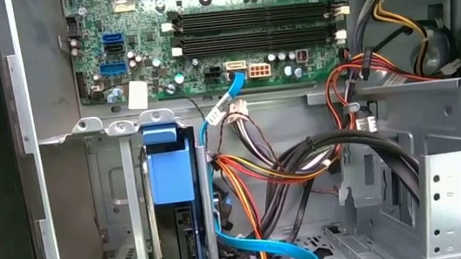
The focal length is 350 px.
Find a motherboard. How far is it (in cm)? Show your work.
Location: (166, 18)
Edge pixels: (67, 24), (344, 24)
Size in pixels = 344 - 67 = 277 px
Actual size: about 23.7 cm
Distance = focal length * actual size / size in pixels = 350 * 23.7 / 277 = 29.9 cm
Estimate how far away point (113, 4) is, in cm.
29.6
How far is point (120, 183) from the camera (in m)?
0.333
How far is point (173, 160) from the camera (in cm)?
17.5
